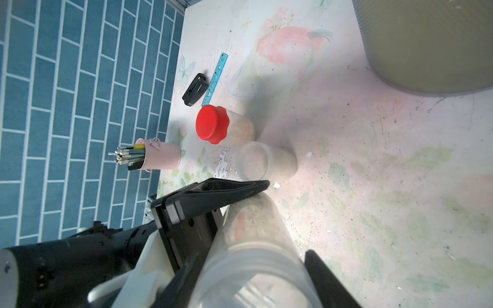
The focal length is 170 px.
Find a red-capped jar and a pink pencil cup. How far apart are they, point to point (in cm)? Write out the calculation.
Red-capped jar: at (223, 127), depth ~ 33.6 cm
Pink pencil cup: at (163, 153), depth ~ 56.4 cm
Gap across the image ~ 23.2 cm
Depth gap = 56.4 - 33.6 = 22.8 cm
Total distance = sqrt(gap across the image**2 + depth gap**2) = sqrt(23.2**2 + 22.8**2) = 32.5 cm
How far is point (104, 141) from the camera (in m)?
0.584
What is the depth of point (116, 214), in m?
0.664
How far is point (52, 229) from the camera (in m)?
0.536
